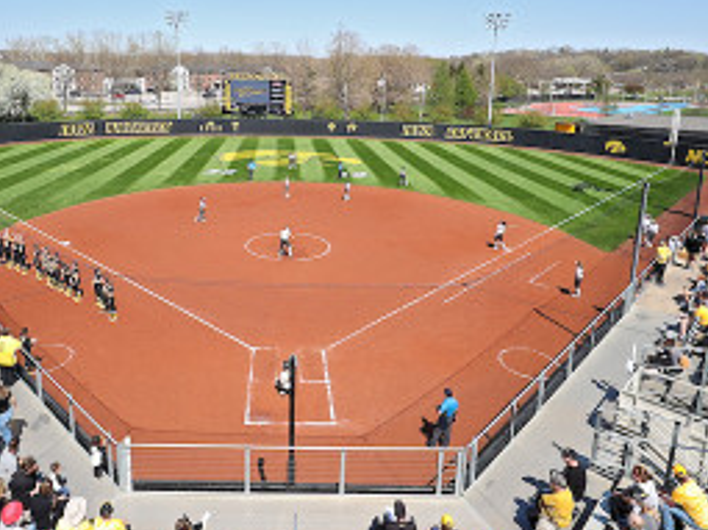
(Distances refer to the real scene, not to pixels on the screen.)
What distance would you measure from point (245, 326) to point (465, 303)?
763 cm

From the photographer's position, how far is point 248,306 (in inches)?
925

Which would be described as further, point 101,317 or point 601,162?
point 601,162

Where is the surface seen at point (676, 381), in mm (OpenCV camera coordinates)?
(6930, 2395, 16213)

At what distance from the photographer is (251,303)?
23.8m

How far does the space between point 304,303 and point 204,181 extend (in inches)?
840

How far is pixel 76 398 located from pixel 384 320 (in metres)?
9.81

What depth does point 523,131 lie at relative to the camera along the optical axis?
191 ft

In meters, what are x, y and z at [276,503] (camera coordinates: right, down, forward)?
(-1.43, 4.08, 12.71)

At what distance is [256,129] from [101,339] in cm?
4485

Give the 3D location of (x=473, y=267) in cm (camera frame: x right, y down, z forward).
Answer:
(461, -7, 2818)

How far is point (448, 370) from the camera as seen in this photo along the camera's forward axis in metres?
19.8

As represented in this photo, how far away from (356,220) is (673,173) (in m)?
25.1

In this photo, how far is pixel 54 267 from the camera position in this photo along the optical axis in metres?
24.1

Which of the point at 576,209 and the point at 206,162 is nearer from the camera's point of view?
the point at 576,209

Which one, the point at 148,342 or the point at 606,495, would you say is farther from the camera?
the point at 148,342

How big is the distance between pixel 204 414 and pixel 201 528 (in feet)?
19.2

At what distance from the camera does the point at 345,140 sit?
61270 millimetres

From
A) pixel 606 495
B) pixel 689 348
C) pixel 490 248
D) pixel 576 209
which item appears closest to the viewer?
pixel 606 495

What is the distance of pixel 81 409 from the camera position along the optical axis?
15.6 m

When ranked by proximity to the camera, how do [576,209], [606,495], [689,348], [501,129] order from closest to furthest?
[606,495], [689,348], [576,209], [501,129]

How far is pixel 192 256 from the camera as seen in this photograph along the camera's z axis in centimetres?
2824

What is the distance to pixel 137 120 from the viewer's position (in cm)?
5882
